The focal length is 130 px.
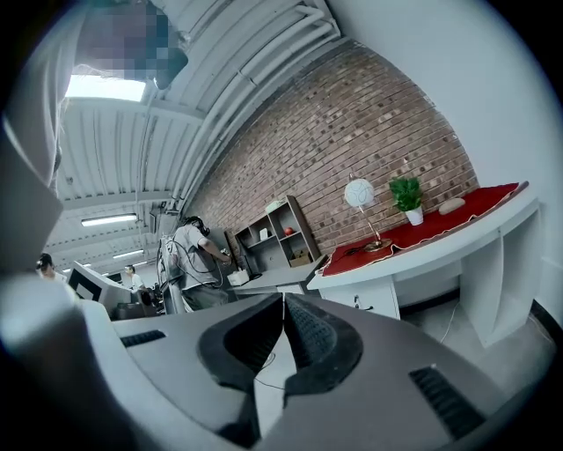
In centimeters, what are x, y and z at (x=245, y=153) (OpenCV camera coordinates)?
(-47.0, -89.4, 149.9)

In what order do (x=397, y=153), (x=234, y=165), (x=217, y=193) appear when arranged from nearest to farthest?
1. (x=397, y=153)
2. (x=234, y=165)
3. (x=217, y=193)

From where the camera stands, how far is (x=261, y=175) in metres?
1.41

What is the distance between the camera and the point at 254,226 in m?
1.45

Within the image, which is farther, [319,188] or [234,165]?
[234,165]

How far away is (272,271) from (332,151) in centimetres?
125.9

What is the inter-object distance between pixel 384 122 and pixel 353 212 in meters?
0.76

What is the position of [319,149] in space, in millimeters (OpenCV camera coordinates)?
(310, -655, 1027)

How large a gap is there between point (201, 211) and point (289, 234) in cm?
210.0

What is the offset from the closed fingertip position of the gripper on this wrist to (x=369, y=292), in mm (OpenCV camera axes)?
(361, 223, 355)

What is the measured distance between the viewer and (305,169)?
1125 mm

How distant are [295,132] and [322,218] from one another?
0.86 metres

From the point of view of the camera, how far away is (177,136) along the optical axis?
1.44 metres

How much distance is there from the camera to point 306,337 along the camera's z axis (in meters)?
0.07

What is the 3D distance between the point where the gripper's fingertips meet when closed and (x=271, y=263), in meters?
1.43

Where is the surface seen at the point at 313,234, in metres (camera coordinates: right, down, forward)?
(0.270, 0.083, 1.176)

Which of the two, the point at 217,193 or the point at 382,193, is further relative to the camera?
the point at 217,193

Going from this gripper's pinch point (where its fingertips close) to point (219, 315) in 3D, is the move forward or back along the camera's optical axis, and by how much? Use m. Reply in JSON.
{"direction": "back", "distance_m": 0.047}

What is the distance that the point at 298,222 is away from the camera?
1091 mm

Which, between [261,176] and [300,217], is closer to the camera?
[300,217]

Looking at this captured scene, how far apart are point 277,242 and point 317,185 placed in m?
0.70

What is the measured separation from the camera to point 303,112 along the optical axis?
1038 millimetres

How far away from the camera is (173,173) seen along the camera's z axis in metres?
2.05

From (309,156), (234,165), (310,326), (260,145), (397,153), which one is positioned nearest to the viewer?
(310,326)

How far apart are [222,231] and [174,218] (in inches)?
93.93

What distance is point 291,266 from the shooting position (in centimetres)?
114.1

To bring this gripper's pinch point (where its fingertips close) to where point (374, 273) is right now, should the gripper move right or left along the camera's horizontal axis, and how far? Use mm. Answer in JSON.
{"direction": "right", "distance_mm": 337}
